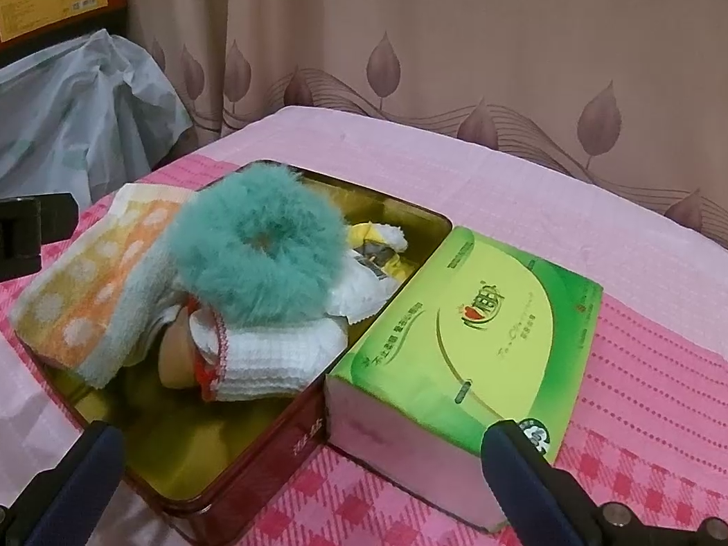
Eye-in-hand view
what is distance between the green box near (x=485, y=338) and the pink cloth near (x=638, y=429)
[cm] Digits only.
14.1
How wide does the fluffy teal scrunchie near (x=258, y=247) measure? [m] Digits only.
0.079
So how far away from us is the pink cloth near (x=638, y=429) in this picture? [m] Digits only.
0.190
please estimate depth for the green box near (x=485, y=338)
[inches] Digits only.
6.6
